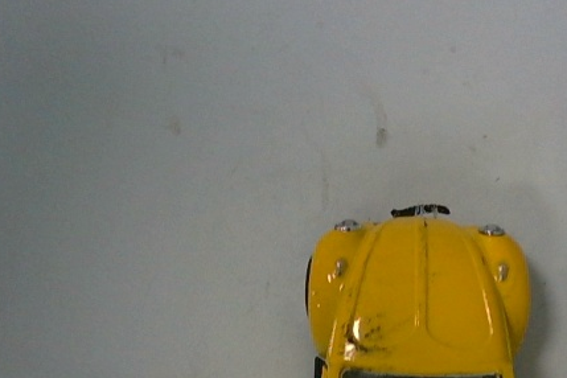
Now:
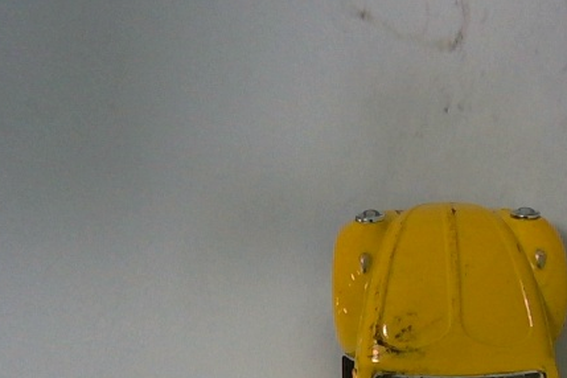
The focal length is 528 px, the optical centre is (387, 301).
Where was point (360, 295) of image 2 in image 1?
moved
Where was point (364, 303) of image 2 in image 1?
moved
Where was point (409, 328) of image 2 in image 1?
moved
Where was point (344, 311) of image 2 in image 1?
moved
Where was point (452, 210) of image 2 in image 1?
moved
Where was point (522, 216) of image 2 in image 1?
moved
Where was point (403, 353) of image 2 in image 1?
moved
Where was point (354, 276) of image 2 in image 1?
moved
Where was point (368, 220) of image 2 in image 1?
moved
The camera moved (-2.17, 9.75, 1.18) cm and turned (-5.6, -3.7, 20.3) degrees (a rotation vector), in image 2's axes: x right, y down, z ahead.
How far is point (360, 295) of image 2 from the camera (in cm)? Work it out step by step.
Match in image 1: it moved, so can't triangulate
Depth by eye ~ 9.9 cm
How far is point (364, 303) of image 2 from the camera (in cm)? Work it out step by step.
Match in image 1: it moved, so can't triangulate
Depth by eye ~ 9.8 cm
